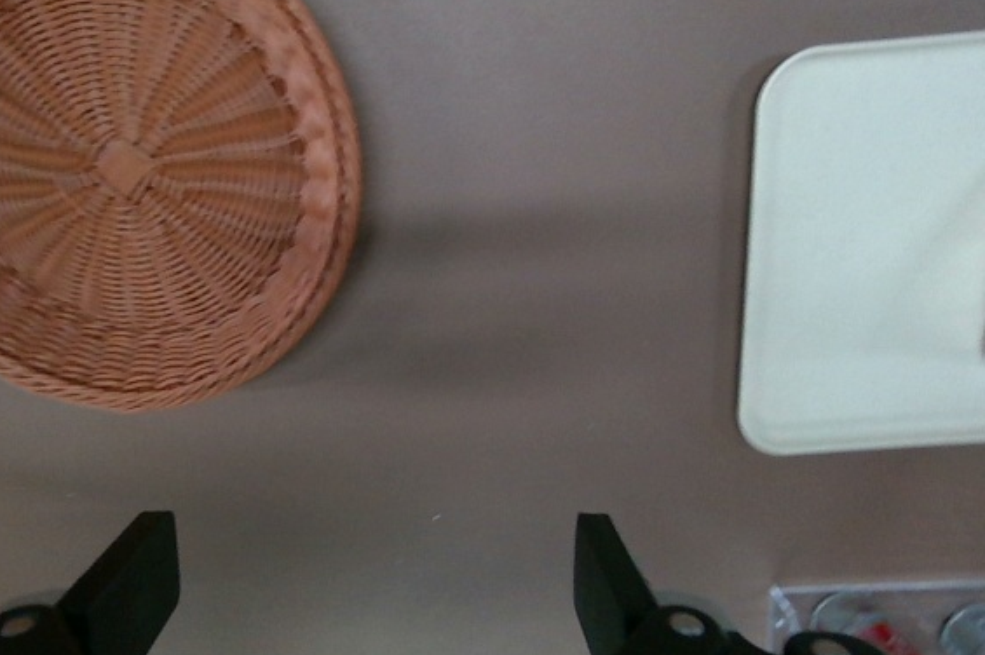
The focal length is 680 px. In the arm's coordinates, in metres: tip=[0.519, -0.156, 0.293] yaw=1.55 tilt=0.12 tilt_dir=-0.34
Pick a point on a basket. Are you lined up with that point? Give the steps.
Basket: pixel (114, 159)
Going straight down, the gripper lands at: (426, 264)
Offset right in the picture ≈ -0.190 m
Offset up in the picture ≈ 0.071 m
Picture right, in the arm's axes = (cos(yaw), sin(yaw)) = (cos(1.55), sin(1.55)) = (0.021, 1.000)
Picture up, in the arm's axes = (-sin(yaw), cos(yaw)) = (-1.000, 0.021)
Move = offset right × picture right + offset up × picture up = -0.190 × (0.021, 1.000) + 0.071 × (-1.000, 0.021) = (-0.075, -0.189) m
New position = tip + move = (0.519, -0.156) + (-0.075, -0.189) = (0.444, -0.345) m
Length of the move = √((-0.075)² + (-0.189)²) = 0.203 m
Lined up (within 0.02 m)? 0.203 ≥ 0.02, so no
